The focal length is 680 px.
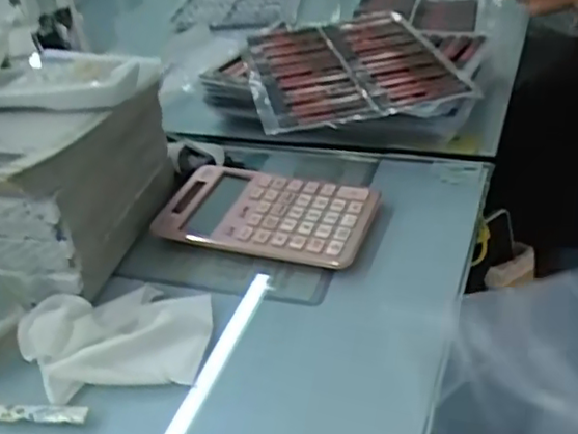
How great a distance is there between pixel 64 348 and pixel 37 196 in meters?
0.106

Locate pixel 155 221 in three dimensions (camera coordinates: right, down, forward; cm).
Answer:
(-11.4, 0.4, 57.3)

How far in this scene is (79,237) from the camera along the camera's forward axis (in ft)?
1.682

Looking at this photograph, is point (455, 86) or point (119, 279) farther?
point (455, 86)

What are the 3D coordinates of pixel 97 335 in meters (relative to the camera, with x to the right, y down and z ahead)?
(-0.134, 0.083, 0.470)

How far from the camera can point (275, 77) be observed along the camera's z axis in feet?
2.325

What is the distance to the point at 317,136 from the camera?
66.9cm

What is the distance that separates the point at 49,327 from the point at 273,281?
0.549 feet

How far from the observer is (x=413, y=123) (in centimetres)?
61.9

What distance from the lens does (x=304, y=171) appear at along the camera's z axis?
0.693 meters

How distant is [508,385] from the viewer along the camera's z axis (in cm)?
36.5

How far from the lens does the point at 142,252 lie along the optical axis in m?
0.564

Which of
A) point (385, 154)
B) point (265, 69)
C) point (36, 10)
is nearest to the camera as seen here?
point (385, 154)

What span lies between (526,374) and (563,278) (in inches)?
4.07

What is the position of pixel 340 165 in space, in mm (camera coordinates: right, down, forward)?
(52, -51, 675)

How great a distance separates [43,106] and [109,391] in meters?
0.230

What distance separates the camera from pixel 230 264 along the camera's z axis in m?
0.546

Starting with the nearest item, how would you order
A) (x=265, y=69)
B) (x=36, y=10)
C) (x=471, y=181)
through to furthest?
1. (x=471, y=181)
2. (x=265, y=69)
3. (x=36, y=10)

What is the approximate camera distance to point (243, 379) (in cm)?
45.4

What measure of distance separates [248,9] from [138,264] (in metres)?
0.663

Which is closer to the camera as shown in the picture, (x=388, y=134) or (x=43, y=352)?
(x=43, y=352)

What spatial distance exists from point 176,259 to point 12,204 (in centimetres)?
14.2

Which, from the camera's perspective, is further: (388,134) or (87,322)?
(388,134)
